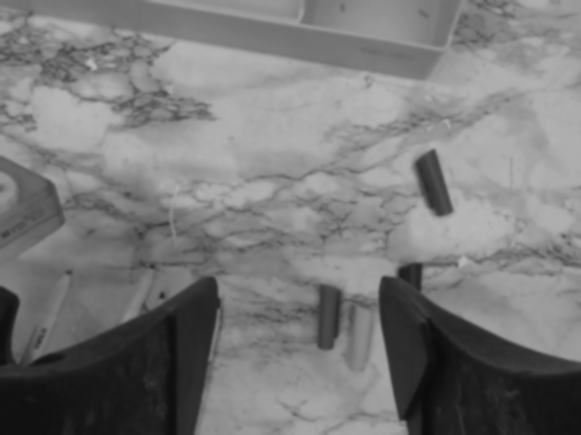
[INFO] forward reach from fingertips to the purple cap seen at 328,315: 4 cm.
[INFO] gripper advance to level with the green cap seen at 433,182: 10 cm.
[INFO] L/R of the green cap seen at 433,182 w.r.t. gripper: Right.
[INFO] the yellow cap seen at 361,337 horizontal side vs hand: Right.
